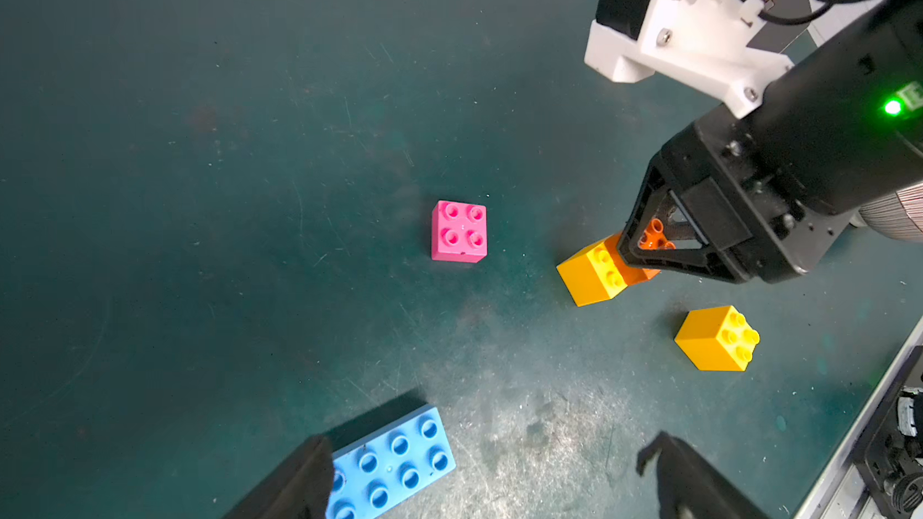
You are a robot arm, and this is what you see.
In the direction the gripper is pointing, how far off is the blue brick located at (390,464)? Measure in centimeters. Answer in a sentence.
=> Along where the gripper points, the separation between its tips and the blue brick located at (390,464) is 5.7 cm.
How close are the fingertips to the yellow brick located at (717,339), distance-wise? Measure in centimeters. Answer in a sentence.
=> The yellow brick located at (717,339) sits 22.6 cm from the gripper's fingertips.
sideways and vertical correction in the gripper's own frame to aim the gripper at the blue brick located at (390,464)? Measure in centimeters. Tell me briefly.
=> The gripper should go 5.1 cm left and 8.1 cm down.
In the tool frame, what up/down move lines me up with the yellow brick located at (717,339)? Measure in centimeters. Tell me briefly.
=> You'd move 8.0 cm down.
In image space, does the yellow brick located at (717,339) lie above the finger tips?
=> Yes.
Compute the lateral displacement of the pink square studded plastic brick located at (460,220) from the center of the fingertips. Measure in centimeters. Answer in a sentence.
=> The off-center distance of the pink square studded plastic brick located at (460,220) from the gripper centerline is 2.1 cm left.
